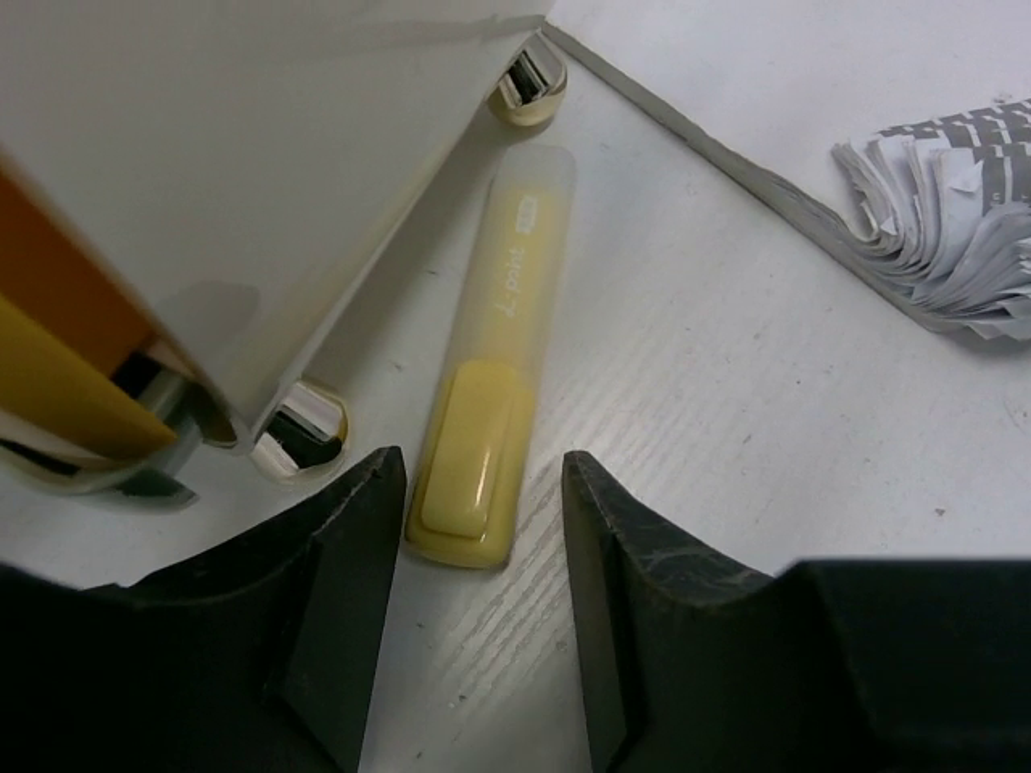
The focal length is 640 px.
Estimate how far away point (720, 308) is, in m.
0.170
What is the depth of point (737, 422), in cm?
15.6
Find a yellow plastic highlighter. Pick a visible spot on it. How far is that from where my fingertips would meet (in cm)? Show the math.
Where the fingertips would meet: at (480, 463), depth: about 14.9 cm
Yellow plastic highlighter: at (480, 422), depth: about 14.4 cm
Ahead = object depth - fingertip depth = 14.4 - 14.9 = -0.5 cm
Right of the fingertips: about 0.0 cm
Down from the fingertips: about -1.0 cm
Straight-line distance = sqrt(ahead^2 + right^2 + down^2) = sqrt((-0.5)^2 + 0.0^2 + (-1.0)^2) = 1.1 cm
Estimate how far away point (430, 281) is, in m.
0.178
